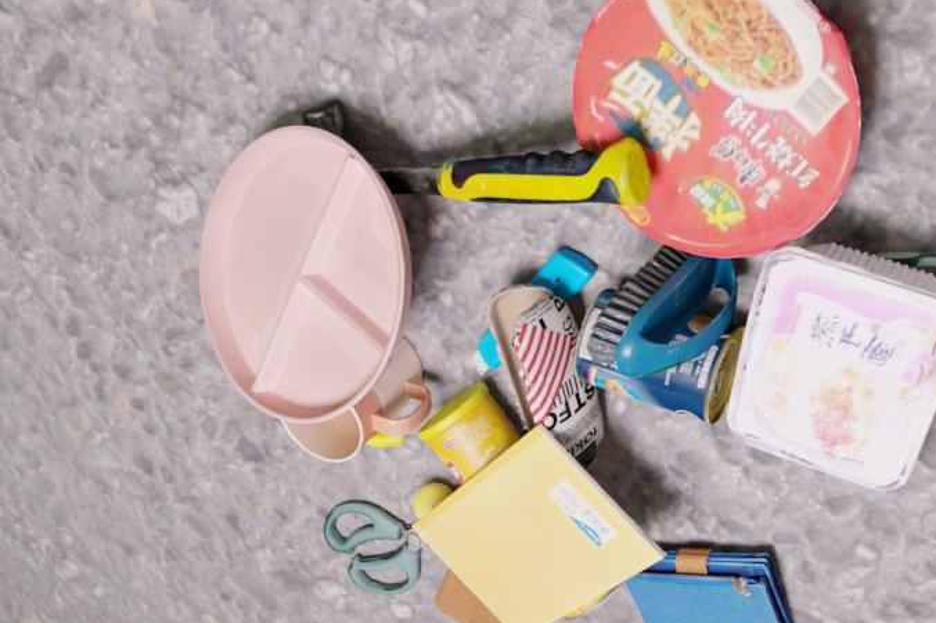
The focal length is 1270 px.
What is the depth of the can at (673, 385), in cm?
94.6
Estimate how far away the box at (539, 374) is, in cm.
101.4
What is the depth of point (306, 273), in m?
0.99
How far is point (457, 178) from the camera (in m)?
0.91
